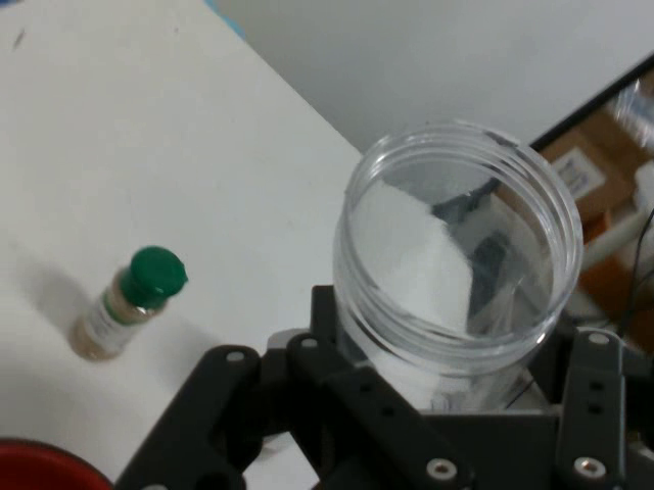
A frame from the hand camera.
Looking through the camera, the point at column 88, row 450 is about 16 inches away.
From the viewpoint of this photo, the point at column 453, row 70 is 41 inches away.
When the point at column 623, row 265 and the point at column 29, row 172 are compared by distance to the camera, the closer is the point at column 29, row 172.
